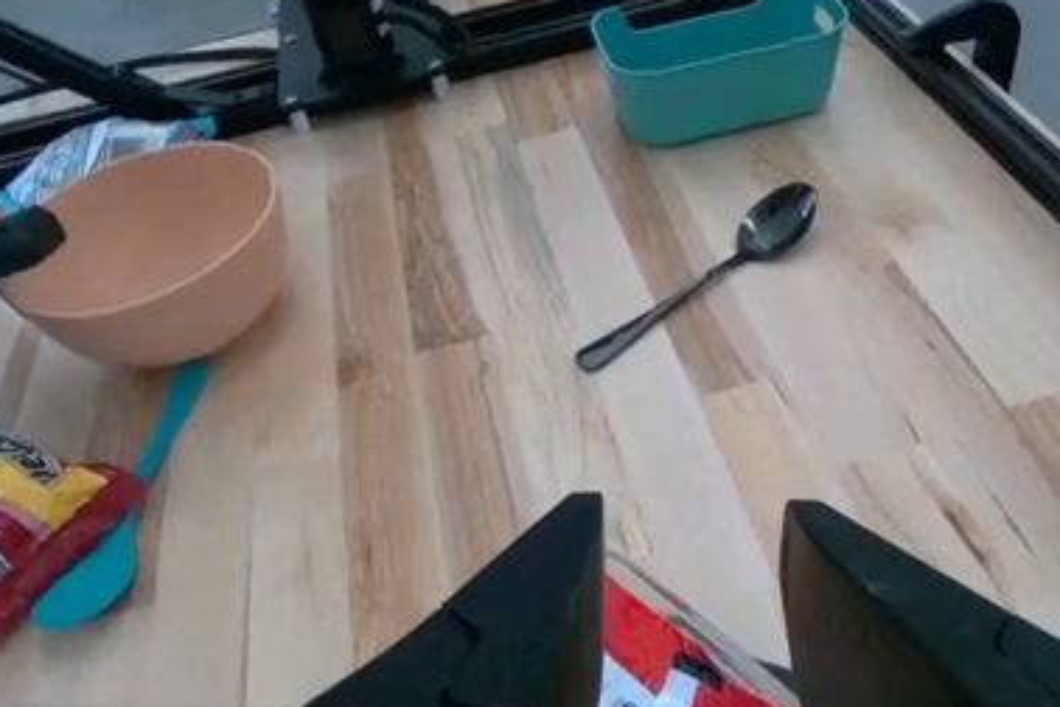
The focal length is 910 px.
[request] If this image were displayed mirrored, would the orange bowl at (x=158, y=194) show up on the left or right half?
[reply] Right
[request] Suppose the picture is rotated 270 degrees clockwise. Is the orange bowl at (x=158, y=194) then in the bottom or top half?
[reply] Bottom
